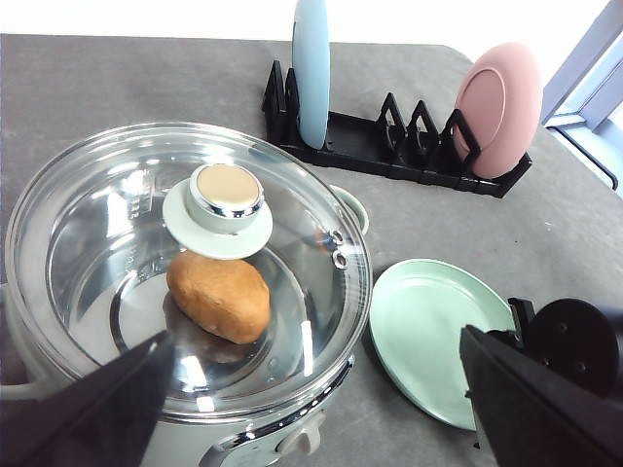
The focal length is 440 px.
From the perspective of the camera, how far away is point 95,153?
0.325m

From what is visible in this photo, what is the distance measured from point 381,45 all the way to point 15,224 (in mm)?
902

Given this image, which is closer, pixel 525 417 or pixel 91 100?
pixel 525 417

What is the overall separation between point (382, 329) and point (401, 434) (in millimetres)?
110

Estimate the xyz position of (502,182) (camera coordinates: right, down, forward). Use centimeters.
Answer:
(29.1, -8.2, 72.4)

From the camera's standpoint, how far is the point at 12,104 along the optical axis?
0.528 meters

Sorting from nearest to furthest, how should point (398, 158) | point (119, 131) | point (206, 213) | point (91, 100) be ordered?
point (206, 213), point (119, 131), point (91, 100), point (398, 158)

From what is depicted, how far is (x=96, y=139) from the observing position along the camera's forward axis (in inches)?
12.82

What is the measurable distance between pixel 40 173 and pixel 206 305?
0.473 feet

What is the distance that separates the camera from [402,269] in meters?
0.540

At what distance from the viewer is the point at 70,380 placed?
23.3 centimetres

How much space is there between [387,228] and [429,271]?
0.291ft

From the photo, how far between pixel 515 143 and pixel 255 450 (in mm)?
536

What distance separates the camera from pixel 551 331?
317mm

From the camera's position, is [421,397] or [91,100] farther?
[91,100]

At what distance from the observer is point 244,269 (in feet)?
1.142

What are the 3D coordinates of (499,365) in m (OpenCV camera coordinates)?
(0.041, 0.031, 0.103)

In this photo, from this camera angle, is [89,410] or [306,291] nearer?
[89,410]

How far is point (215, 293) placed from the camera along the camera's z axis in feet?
1.100

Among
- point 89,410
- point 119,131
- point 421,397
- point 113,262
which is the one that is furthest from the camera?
point 421,397

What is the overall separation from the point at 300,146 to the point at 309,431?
41.9 centimetres

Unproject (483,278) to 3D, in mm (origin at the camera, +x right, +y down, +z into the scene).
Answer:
(219, 63, 609)

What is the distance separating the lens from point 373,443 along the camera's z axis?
0.410m
